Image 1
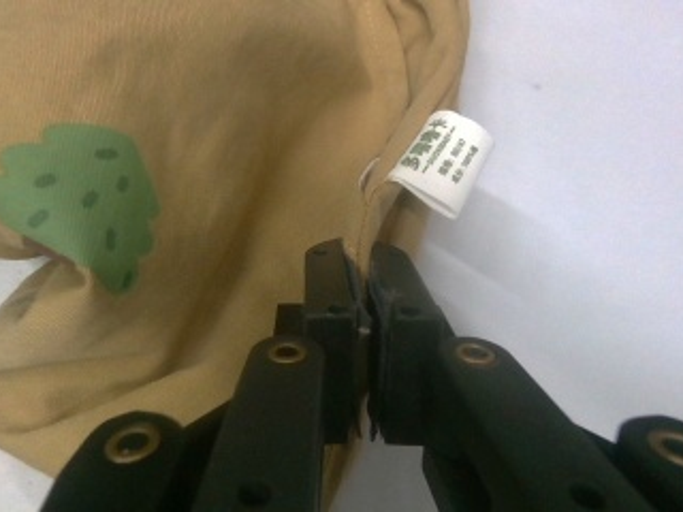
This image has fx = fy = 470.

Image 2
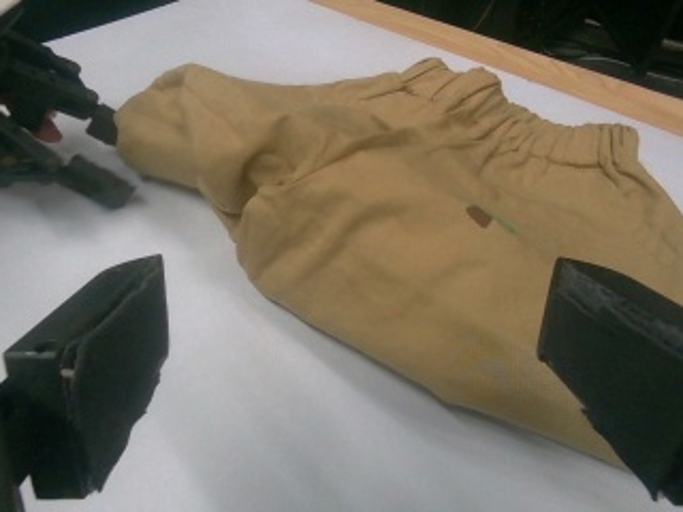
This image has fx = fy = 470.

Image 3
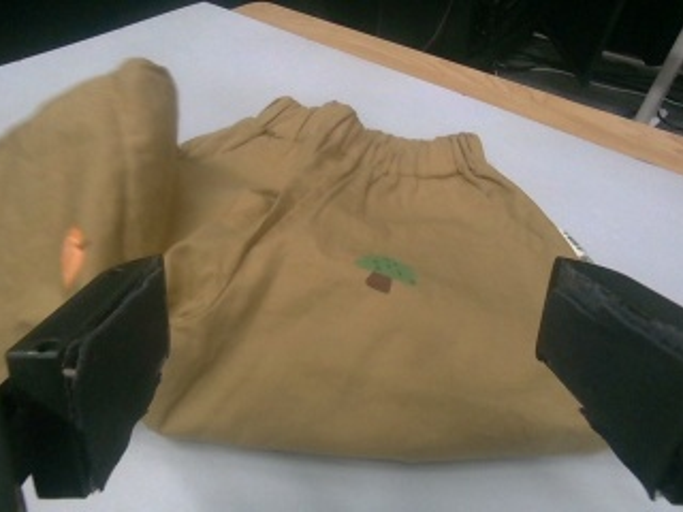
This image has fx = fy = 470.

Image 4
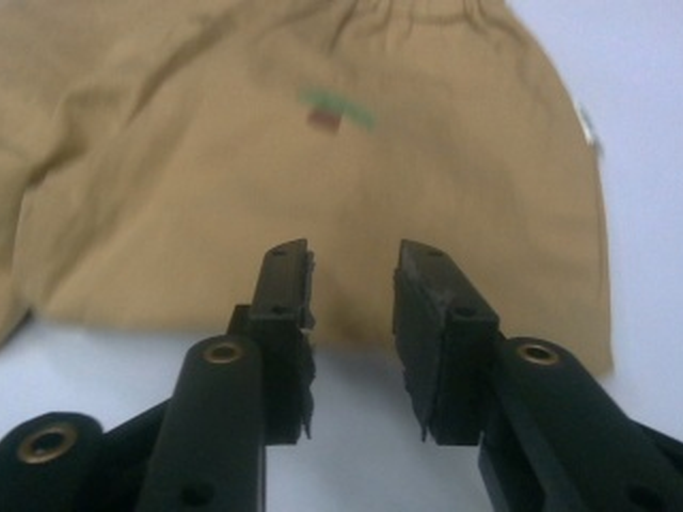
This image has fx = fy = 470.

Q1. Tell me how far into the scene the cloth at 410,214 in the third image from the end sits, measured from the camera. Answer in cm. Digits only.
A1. 21.2

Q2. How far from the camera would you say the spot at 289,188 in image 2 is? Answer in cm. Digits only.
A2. 20.5

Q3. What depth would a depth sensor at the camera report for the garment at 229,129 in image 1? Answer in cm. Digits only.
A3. 8.3

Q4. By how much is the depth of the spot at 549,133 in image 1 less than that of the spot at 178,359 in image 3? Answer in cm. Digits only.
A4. 3.5

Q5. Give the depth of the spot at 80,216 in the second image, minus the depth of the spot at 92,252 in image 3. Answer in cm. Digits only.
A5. 8.3

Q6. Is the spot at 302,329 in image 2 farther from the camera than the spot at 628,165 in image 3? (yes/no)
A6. No

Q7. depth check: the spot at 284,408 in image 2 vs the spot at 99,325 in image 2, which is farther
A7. spot at 284,408 in image 2

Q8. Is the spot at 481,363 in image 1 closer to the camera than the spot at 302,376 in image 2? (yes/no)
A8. Yes

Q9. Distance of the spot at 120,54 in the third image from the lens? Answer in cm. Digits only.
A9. 48.8

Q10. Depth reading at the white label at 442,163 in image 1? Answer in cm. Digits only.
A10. 9.1

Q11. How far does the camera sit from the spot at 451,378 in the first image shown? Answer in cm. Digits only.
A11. 6.6

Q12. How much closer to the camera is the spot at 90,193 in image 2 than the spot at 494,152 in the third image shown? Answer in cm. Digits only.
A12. 9.8

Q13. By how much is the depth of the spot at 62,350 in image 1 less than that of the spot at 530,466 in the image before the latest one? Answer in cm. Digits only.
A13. 12.8

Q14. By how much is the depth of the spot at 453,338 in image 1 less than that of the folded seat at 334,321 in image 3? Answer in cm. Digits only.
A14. 14.6

